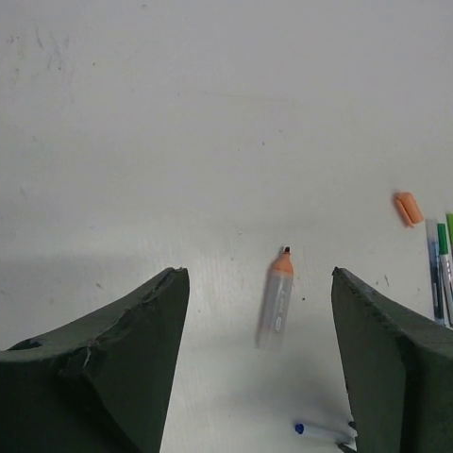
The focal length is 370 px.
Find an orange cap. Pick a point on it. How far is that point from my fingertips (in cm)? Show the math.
Where the fingertips would meet: pixel (258, 275), depth ≈ 14.9 cm
Orange cap: pixel (405, 202), depth ≈ 45.2 cm
Forward = object depth − fingertip depth = 45.2 − 14.9 = 30.3 cm
Right of the fingertips ≈ 18.0 cm
Down from the fingertips ≈ -5.2 cm
Straight-line distance = √(forward² + right² + down²) = √(30.3² + 18.0² + (-5.2)²) = 35.6 cm
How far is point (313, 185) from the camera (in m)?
0.408
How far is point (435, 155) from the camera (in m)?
0.510
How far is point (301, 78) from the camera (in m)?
0.415
